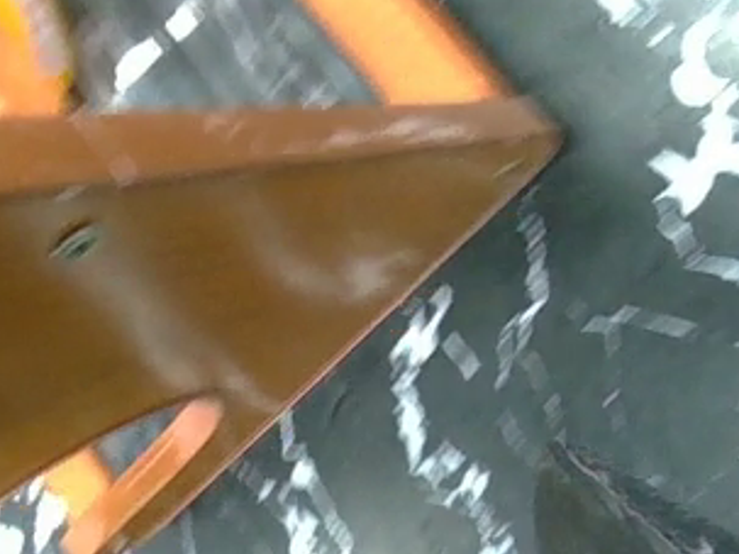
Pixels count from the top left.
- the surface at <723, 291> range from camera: 240 mm
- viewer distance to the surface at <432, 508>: 284 mm
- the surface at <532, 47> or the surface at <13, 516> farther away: the surface at <13, 516>
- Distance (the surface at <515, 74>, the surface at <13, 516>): 239 mm
